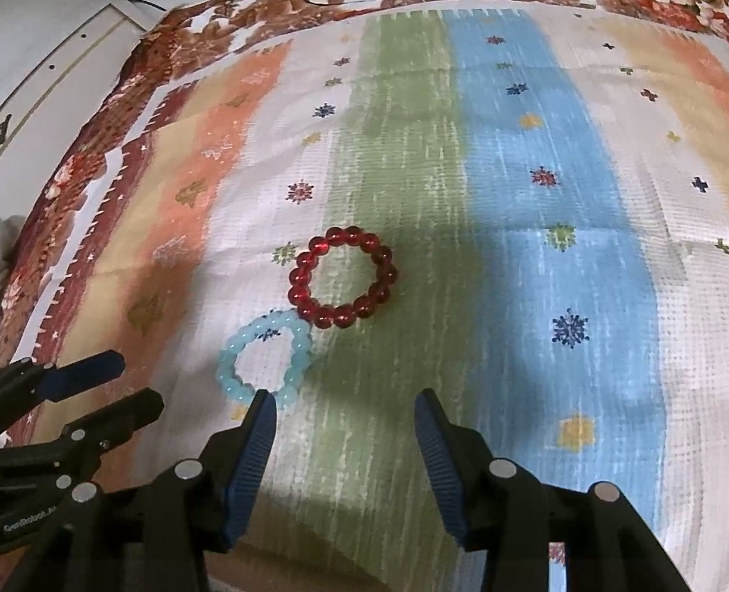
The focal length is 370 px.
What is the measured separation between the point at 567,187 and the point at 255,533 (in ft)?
0.998

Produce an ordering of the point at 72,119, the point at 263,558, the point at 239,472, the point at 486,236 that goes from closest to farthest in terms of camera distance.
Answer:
the point at 239,472, the point at 263,558, the point at 486,236, the point at 72,119

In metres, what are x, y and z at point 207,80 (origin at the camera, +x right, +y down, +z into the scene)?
(-0.253, -0.360, 0.487)

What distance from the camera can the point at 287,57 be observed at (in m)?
0.430

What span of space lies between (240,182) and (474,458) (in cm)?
31.4

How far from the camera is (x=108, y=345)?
27.5 cm

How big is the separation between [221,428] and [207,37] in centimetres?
77.6

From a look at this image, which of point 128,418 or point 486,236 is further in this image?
point 486,236

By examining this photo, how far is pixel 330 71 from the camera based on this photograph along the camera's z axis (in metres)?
0.375

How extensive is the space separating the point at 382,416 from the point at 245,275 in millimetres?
147

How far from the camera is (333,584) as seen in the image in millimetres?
142

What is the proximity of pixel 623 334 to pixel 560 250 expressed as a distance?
6.5 centimetres

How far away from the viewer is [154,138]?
0.426 metres

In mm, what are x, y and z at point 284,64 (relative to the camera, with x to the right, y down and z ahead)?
(-104, -319, 420)

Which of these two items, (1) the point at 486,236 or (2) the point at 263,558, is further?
(1) the point at 486,236

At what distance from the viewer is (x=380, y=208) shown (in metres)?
0.259

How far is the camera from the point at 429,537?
154mm

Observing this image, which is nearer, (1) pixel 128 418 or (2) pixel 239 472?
(2) pixel 239 472

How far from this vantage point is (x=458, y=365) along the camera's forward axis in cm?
19.4

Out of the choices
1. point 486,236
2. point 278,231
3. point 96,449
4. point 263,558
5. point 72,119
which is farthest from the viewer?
point 72,119

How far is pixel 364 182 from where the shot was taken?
275mm

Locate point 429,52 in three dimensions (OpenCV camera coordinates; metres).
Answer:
(0.077, -0.278, 0.344)

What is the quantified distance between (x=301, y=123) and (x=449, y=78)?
0.511ft
